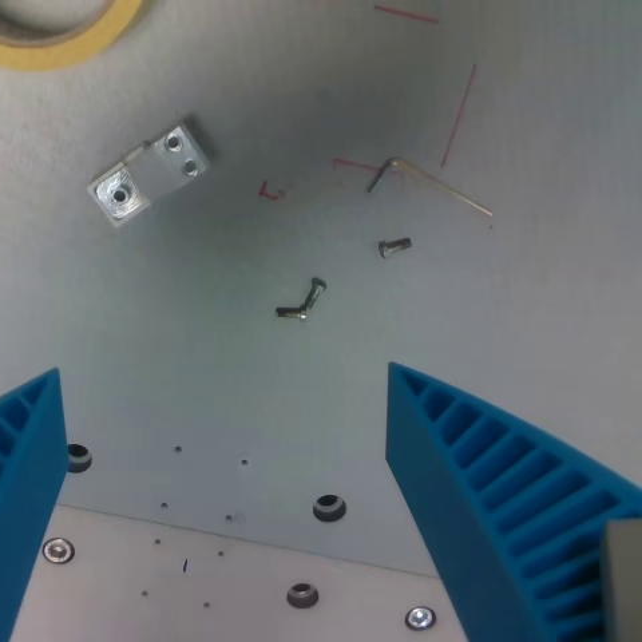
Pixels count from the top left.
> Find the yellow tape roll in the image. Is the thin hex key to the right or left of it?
Right.
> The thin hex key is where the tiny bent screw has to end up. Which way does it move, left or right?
Right.
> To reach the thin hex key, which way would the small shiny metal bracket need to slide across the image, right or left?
Right.
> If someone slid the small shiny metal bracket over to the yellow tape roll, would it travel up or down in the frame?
Up.
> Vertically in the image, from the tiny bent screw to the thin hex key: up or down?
Up.
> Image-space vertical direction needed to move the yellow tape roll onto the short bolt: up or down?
Down.
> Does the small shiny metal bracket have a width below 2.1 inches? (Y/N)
Y.
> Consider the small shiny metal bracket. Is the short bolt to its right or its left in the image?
Right.
